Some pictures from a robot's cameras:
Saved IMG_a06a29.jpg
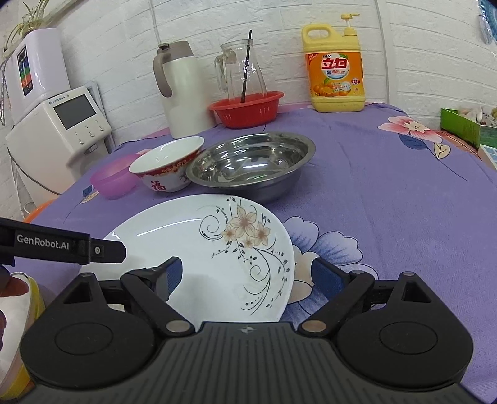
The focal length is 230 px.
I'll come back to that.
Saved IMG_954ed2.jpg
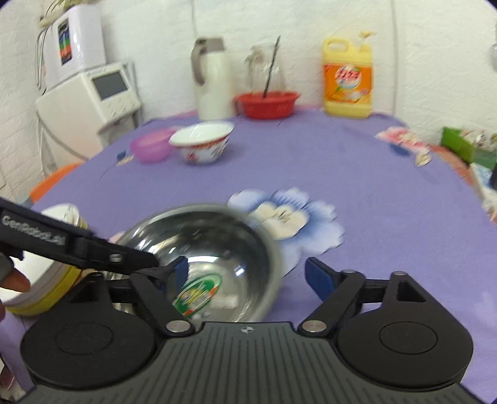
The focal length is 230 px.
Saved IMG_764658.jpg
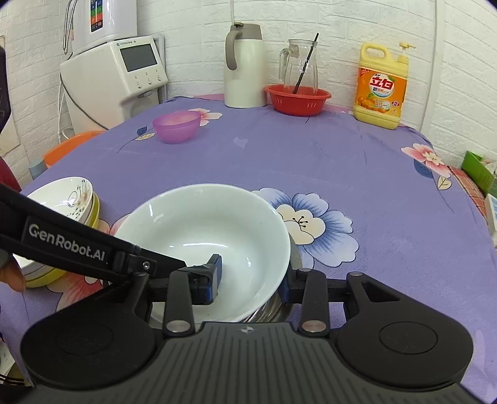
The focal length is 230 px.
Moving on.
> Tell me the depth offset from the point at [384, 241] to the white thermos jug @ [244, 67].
323 mm
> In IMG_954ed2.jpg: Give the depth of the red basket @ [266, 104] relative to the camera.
550 mm
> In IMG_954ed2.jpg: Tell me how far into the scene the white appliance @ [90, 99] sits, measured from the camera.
571 mm
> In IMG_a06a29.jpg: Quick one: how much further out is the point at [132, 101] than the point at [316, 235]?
471 mm
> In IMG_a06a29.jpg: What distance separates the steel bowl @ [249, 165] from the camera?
284 mm
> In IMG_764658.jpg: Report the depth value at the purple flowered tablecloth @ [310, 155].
380 mm
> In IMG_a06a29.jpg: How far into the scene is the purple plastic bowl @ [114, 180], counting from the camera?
309 mm
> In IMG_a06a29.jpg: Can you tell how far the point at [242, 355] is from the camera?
45 mm
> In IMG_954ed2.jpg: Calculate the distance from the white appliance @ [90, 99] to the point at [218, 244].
744 mm
